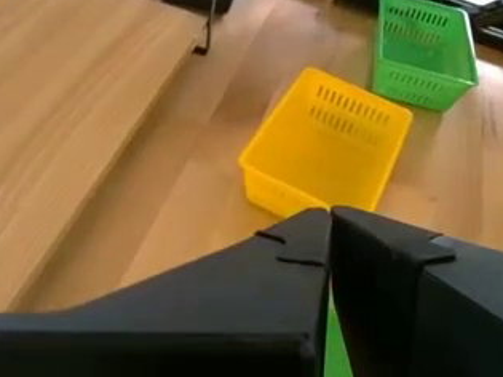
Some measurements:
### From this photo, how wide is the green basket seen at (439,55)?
12.5cm

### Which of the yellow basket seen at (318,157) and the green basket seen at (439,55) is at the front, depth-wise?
the yellow basket

